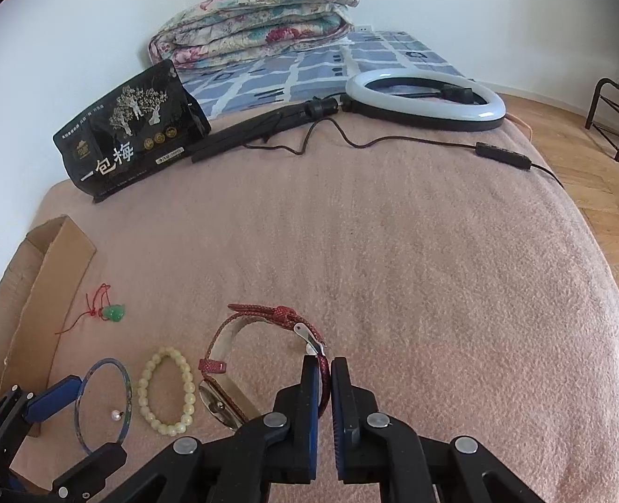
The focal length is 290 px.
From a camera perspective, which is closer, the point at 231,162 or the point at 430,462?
the point at 430,462

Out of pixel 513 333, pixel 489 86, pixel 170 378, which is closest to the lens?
pixel 513 333

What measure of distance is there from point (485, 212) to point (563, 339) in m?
0.127

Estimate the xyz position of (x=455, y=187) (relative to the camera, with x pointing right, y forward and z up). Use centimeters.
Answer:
(13.7, 24.4, 6.5)

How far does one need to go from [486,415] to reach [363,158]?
0.261 metres

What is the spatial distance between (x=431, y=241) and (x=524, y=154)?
0.223 m

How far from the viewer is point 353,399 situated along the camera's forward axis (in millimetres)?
86

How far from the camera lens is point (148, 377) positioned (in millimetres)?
175

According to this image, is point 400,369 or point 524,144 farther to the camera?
point 524,144

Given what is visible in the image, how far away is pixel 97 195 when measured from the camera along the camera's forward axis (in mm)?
379

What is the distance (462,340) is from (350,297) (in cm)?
8.0

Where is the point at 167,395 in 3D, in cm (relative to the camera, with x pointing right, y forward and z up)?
(-10.2, 16.6, -9.8)

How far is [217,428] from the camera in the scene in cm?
14.8

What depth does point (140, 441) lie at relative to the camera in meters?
0.145

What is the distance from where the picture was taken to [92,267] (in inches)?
10.94

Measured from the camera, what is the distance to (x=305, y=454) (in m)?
0.061

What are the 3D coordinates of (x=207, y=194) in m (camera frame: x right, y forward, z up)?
(-0.114, 0.305, 0.066)

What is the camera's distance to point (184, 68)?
0.847m

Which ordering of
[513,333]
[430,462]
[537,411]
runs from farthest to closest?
[513,333] > [537,411] > [430,462]

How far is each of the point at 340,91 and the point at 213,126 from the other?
0.236 m

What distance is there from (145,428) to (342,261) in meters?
0.193

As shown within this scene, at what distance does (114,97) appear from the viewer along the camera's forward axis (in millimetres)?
293

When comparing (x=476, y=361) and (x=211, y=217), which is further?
(x=211, y=217)
